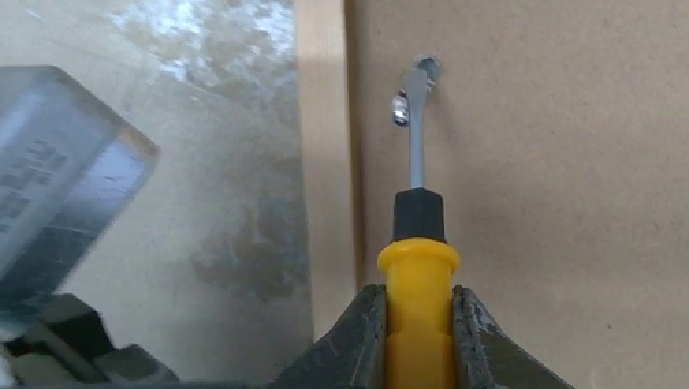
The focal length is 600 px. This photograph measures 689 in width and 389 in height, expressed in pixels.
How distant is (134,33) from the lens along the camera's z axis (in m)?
0.20

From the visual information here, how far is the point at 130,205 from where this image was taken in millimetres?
221

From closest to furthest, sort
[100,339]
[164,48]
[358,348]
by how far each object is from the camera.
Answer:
1. [358,348]
2. [100,339]
3. [164,48]

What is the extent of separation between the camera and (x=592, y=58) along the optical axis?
16.3 centimetres

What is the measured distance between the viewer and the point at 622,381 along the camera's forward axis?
182mm

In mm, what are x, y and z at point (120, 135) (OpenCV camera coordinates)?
(-38, -10, 110)

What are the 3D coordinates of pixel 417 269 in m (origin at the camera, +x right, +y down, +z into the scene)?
(0.016, 0.016, 0.129)

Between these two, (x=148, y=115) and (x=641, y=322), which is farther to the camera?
(x=148, y=115)

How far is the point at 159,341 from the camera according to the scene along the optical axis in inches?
9.15

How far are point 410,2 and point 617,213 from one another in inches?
3.49

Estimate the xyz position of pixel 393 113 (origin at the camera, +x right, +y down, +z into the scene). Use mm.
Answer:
(15, -25, 182)

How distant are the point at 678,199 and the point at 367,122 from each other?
9.7 centimetres

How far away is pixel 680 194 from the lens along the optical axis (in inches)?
6.47

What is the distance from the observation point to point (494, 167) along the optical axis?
17.7 cm

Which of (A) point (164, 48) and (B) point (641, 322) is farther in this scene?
(A) point (164, 48)

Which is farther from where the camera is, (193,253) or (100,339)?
(193,253)

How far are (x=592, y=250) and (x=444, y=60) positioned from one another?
7.4cm

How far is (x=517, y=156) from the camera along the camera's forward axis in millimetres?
174

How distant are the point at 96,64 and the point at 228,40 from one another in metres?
0.05

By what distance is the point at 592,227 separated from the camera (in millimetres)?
173

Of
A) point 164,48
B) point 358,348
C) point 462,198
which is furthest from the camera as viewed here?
point 164,48

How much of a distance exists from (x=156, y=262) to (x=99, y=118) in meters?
0.12

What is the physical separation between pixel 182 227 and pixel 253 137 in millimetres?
43
